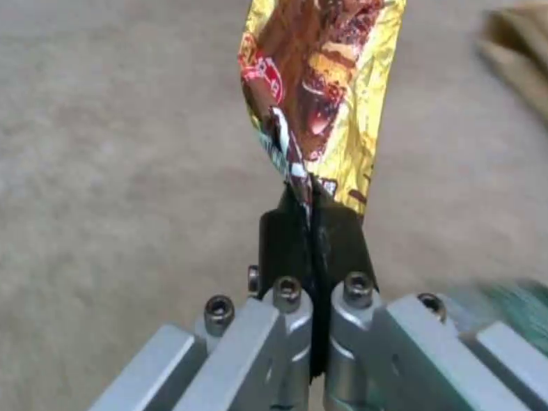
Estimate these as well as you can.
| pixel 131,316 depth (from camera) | 22.1 cm. |
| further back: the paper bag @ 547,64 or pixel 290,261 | The paper bag @ 547,64. |
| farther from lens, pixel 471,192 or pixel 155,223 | Pixel 471,192. |
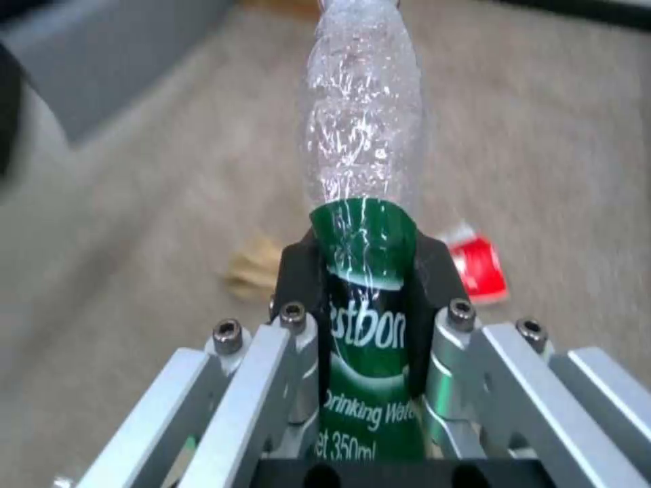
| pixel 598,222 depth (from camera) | 57.5 cm. |
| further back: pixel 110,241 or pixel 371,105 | Pixel 110,241. |
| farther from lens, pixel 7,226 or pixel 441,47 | Pixel 441,47. |
